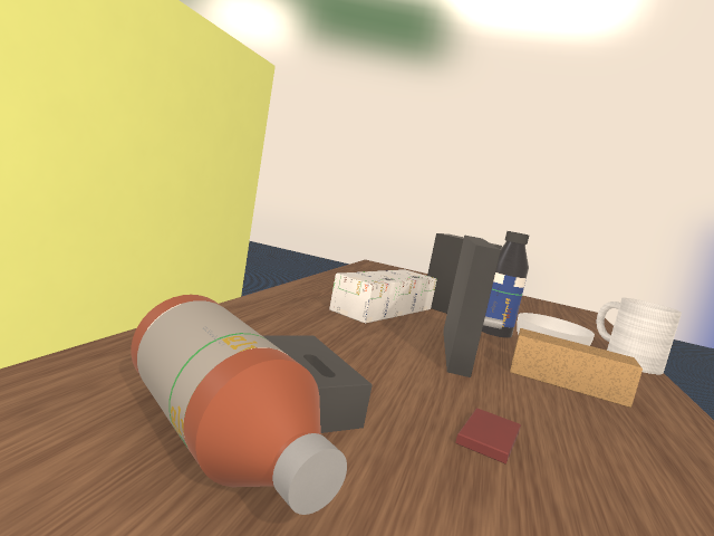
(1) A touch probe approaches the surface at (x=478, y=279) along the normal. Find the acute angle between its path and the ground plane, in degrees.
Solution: 0
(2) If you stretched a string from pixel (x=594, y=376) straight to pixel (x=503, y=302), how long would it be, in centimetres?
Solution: 17.9
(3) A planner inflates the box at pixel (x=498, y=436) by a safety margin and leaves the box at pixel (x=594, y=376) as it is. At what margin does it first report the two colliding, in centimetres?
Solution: 14.2
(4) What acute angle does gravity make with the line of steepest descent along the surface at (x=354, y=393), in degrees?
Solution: 0
